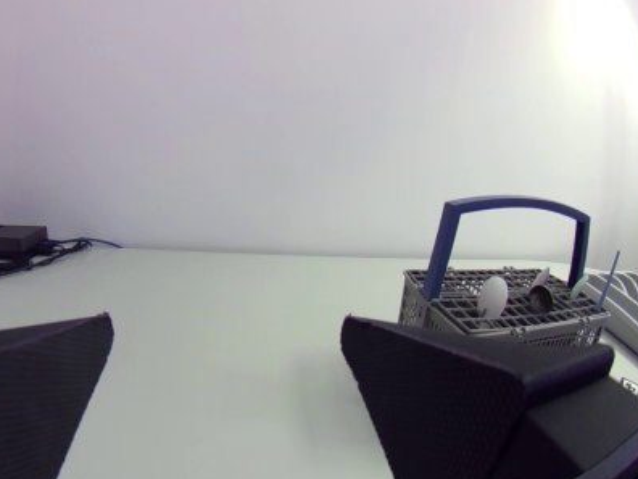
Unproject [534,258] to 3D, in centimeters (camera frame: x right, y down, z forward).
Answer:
(63.2, 5.6, 92.6)

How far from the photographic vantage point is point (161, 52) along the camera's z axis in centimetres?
65.6

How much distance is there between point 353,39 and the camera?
0.71 metres

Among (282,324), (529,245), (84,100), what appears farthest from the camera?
(529,245)

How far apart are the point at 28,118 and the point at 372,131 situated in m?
0.82

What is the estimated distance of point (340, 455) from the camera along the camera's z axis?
28.0 cm

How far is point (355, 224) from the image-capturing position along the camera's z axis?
32.40 inches

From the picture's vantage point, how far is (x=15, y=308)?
1.349 ft

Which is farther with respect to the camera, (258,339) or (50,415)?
(258,339)

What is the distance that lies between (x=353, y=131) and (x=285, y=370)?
538 millimetres

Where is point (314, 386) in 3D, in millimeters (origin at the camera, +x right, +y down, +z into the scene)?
(2, 158, 375)

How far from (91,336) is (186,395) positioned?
0.962 ft

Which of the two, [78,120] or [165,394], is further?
[78,120]

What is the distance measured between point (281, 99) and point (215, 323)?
18.95 inches

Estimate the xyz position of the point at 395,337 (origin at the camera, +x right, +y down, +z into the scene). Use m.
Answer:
(0.019, 0.023, 0.084)

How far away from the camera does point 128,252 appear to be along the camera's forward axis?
719mm

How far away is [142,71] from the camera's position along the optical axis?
0.66 m

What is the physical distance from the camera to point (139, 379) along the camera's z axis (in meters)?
0.34

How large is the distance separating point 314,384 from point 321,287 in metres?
0.27

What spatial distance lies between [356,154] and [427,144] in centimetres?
17.3

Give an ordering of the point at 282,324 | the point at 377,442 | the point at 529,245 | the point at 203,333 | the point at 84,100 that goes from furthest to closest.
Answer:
the point at 529,245, the point at 84,100, the point at 282,324, the point at 203,333, the point at 377,442

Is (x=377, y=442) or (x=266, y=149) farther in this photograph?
(x=266, y=149)

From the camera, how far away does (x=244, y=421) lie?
0.31m
